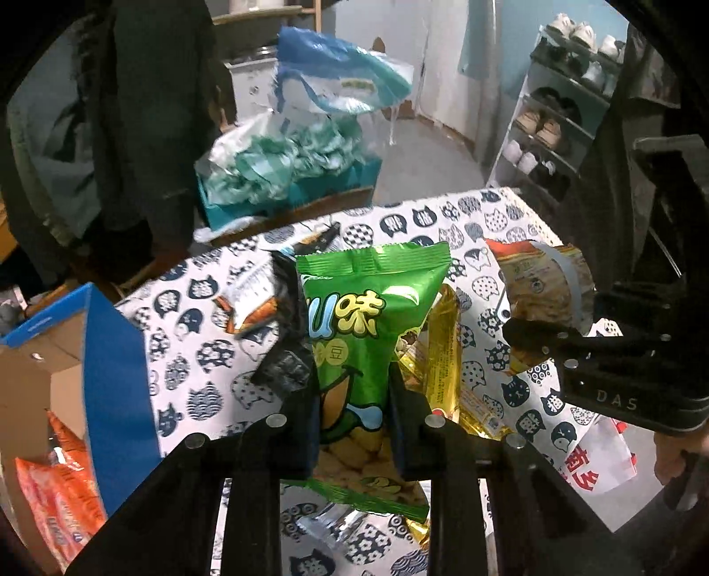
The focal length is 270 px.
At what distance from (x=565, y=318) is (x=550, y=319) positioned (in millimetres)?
14

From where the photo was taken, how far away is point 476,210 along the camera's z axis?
0.388m

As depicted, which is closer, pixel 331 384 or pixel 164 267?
pixel 331 384

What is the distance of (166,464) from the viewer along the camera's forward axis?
0.160 ft

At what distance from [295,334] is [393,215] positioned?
0.217 meters

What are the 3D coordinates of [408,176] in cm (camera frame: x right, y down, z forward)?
(25.0, -55.1, 111.5)

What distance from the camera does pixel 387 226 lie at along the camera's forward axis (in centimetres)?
35.5

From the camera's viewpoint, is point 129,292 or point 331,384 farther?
point 129,292

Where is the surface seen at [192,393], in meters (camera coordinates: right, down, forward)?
(-0.154, 0.091, 0.217)

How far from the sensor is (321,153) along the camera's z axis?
0.392 metres

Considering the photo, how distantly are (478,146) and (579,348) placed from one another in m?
1.543

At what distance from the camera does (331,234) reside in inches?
9.29

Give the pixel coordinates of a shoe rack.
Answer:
(554, 111)

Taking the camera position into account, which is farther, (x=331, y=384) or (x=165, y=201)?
(x=165, y=201)

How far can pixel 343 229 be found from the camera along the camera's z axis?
34.4cm

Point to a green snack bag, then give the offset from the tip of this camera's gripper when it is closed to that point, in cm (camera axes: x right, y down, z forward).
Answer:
(368,319), offset (0.6, -2.7, -3.5)

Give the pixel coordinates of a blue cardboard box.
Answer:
(111, 363)

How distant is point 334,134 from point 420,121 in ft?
5.217

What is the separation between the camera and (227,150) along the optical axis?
0.421 meters

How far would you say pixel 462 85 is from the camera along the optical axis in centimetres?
112.9

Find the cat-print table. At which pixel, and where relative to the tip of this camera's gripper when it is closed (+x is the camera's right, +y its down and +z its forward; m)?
[200,355], offset (-0.152, 0.021, 0.106)
